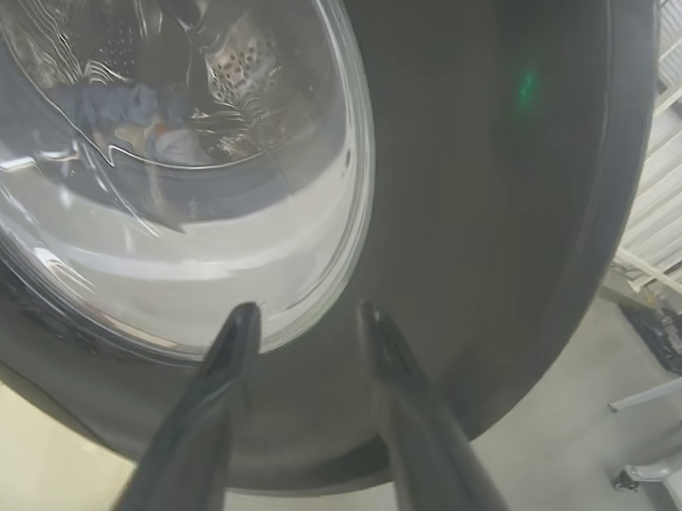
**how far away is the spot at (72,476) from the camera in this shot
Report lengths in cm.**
48

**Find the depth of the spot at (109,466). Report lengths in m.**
0.51

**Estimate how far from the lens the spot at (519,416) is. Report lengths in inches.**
41

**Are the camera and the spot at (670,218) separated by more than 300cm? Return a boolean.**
false

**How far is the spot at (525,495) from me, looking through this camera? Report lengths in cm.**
88

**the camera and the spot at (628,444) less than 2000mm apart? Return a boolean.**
true

